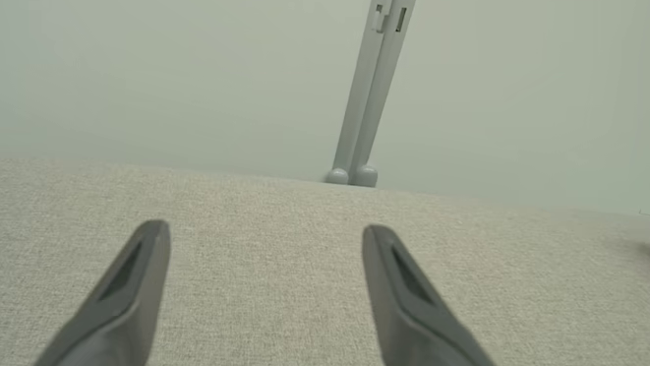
[INFO] depth of the surface at (556, 289) (mm): 375
[INFO] the surface at (339, 39) depth estimate (mm): 711
[INFO] range to the surface at (69, 350) (mm): 65
